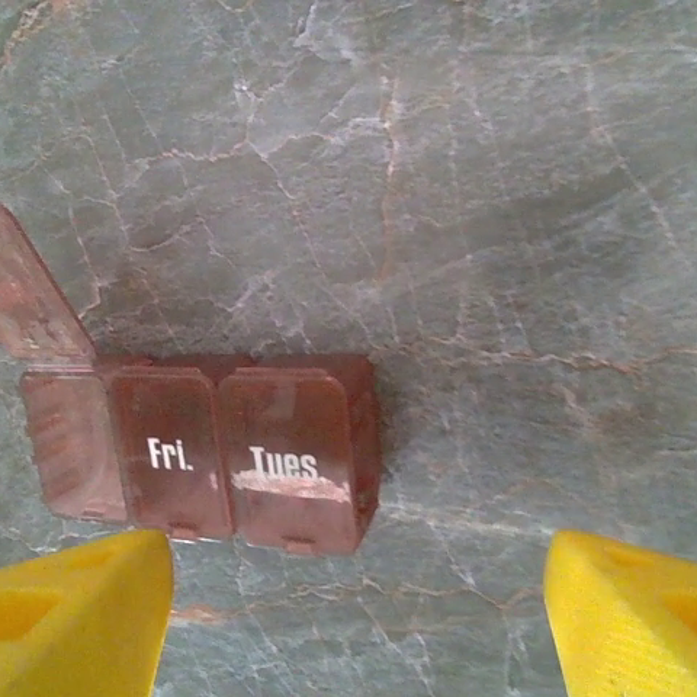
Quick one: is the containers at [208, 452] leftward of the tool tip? Yes
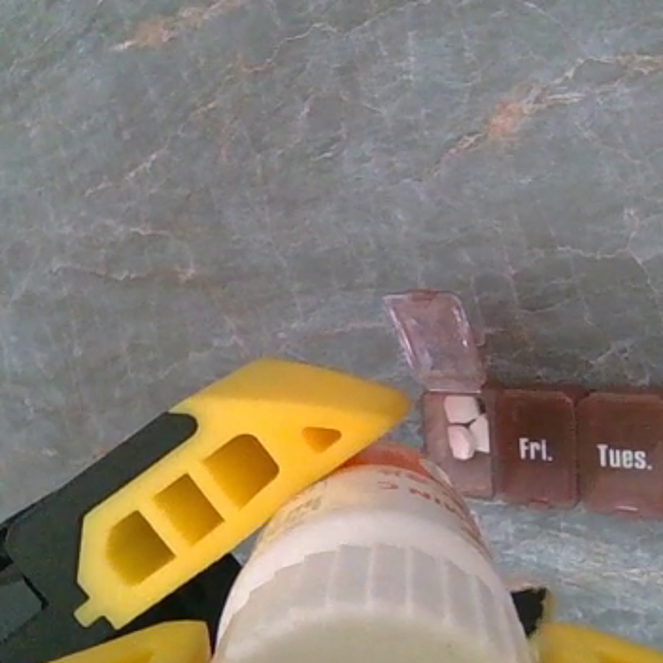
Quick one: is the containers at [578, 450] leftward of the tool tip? No
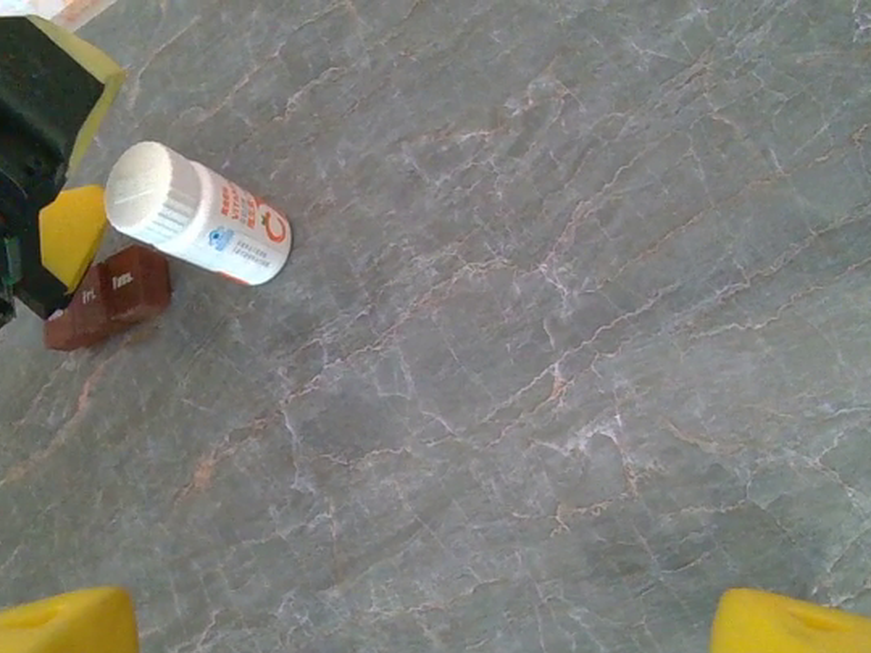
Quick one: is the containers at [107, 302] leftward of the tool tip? Yes
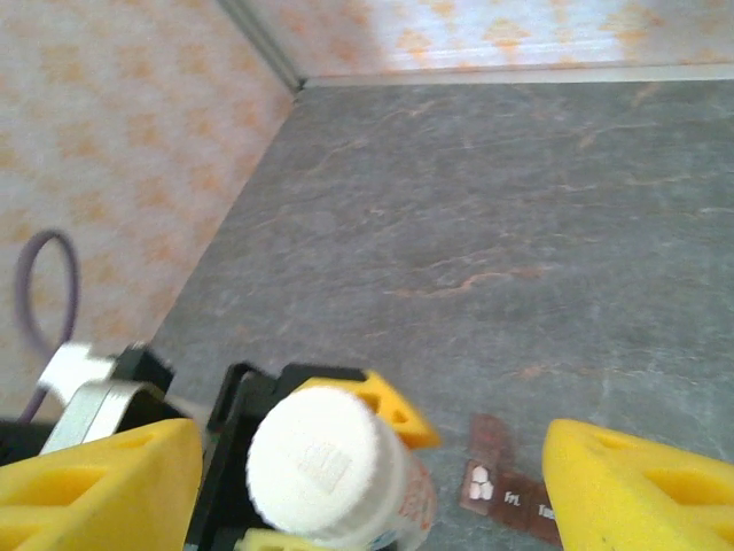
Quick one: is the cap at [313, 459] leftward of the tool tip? Yes
